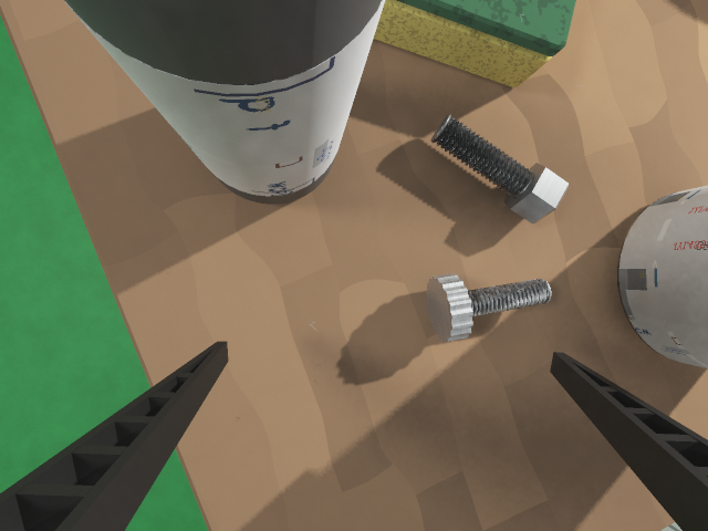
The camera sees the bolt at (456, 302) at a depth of 0.125 meters.
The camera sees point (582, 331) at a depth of 0.158 meters.
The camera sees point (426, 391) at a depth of 0.147 meters.
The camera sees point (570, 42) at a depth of 0.160 meters.
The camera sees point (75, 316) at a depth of 0.864 meters.
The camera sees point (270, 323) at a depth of 0.139 meters.
